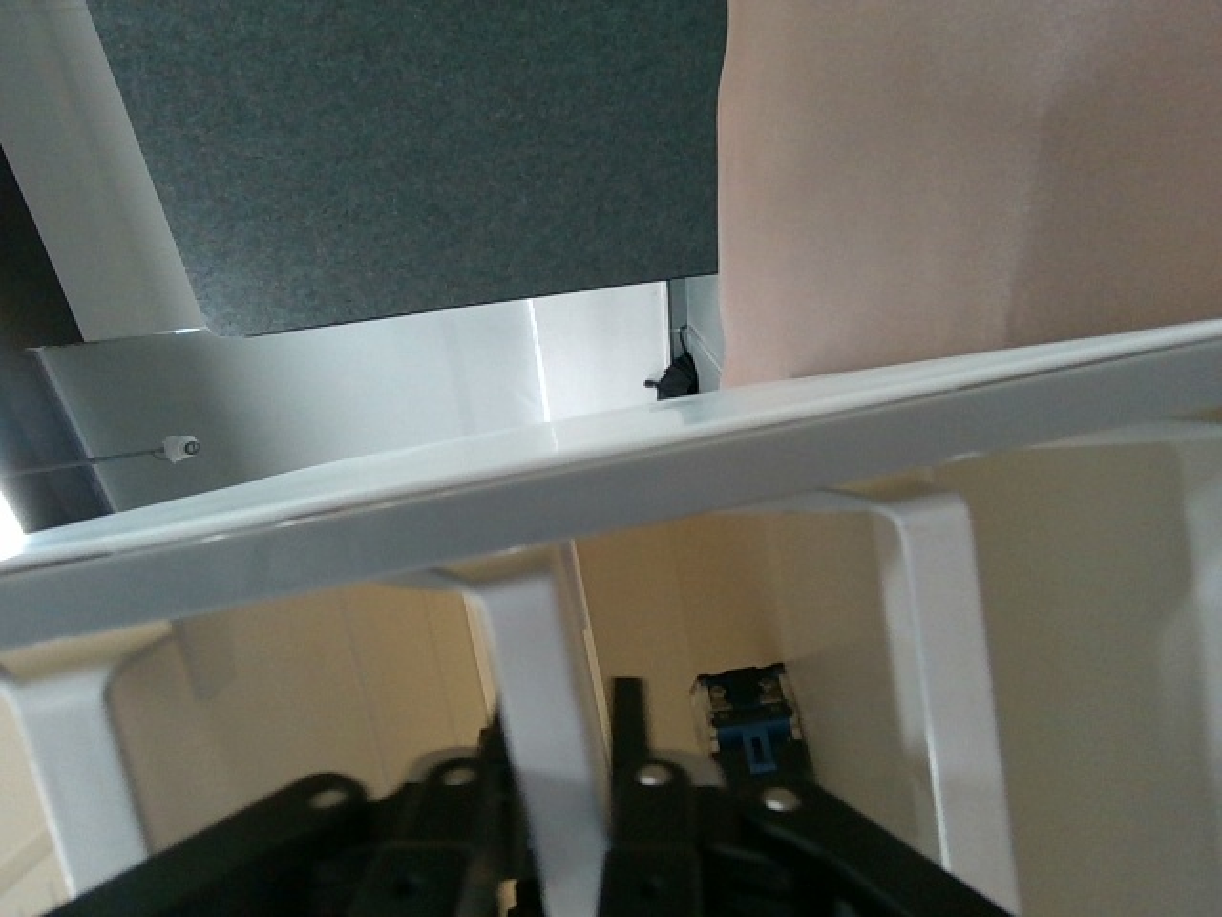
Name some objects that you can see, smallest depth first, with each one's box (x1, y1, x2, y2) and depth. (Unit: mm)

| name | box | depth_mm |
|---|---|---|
| black and blue device | [693, 663, 813, 783] | 242 |
| beige fabric | [720, 0, 1222, 384] | 289 |

